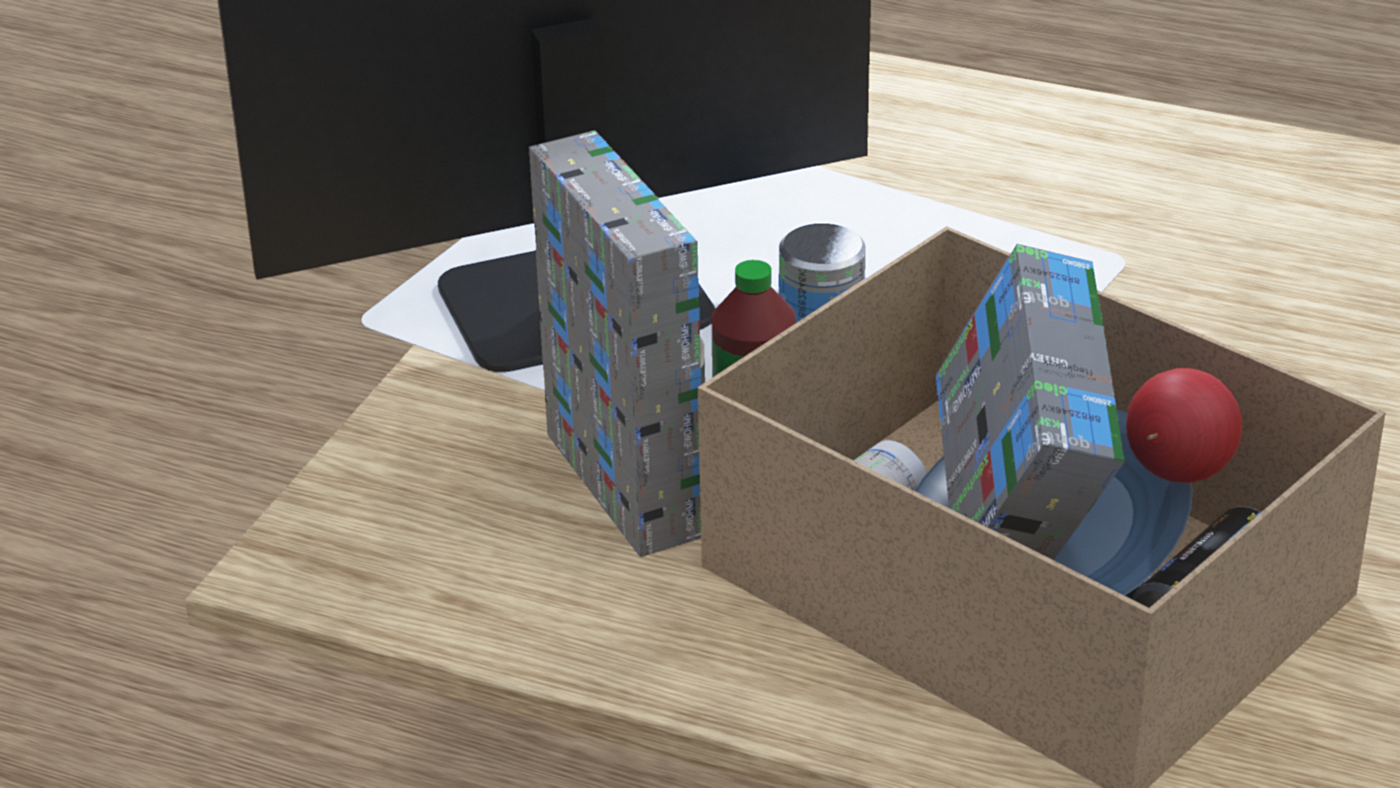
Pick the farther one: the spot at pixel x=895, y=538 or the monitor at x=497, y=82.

monitor at x=497, y=82

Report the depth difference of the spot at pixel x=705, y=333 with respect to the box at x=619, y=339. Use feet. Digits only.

1.1

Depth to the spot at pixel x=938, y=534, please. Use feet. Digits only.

6.1

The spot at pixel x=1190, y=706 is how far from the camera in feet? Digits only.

6.1

